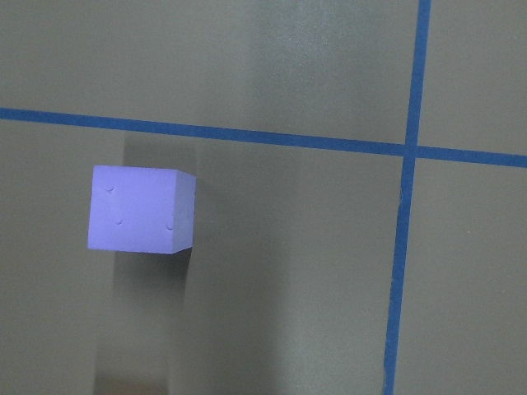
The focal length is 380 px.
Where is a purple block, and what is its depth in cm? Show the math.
Pixel: (140, 211)
Edge pixels: (90, 206), (193, 213)
Span in pixels = √((193 - 90)² + (213 - 206)²) = 103 px
Actual span ≈ 8.0 cm
Distance from the camera = focal length × actual span / span in pixels = 380 × 8.0 / 103 = 29.5 cm
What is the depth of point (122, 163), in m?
0.334
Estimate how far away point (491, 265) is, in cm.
31.6
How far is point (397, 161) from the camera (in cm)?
32.3
